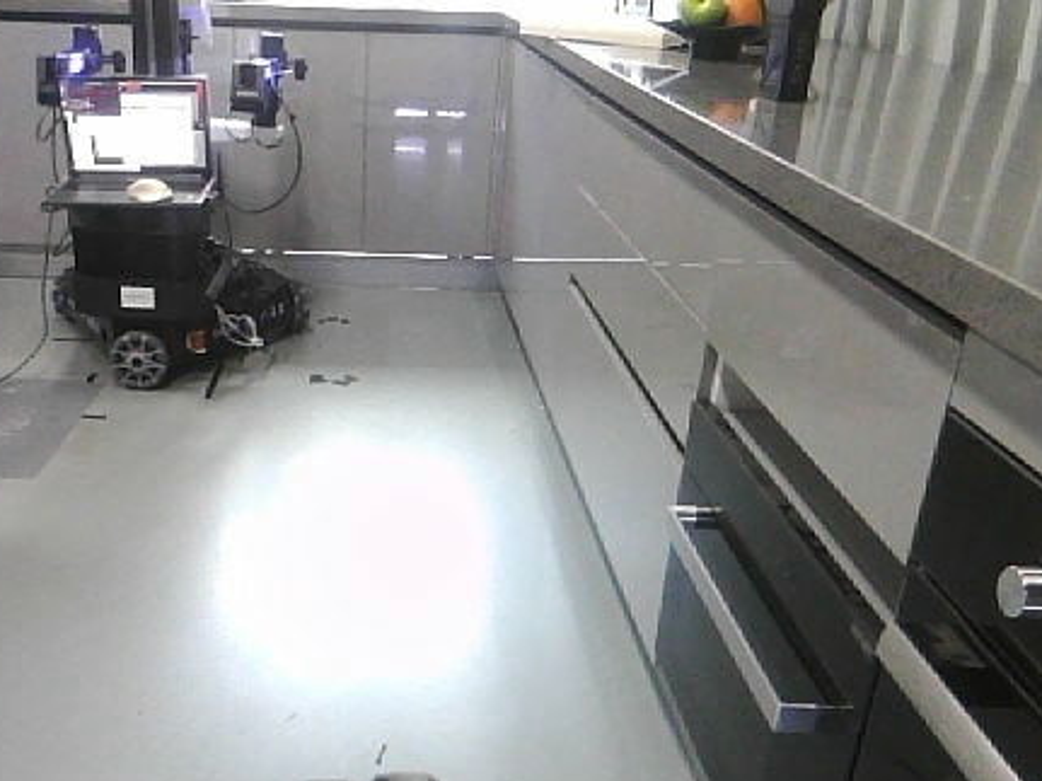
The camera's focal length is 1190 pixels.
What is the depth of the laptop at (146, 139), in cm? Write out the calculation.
Physical size ≈ 34.9 cm
Opposite edges: (66, 139), (209, 139)
Size in pixels = 209 − 66 = 143 px
Depth = focal length × physical size / size in pixels = 1190 × 34.9 / 143 = 290.4 cm
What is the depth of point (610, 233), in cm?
202.0
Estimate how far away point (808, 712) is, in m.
1.070
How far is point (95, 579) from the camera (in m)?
2.082
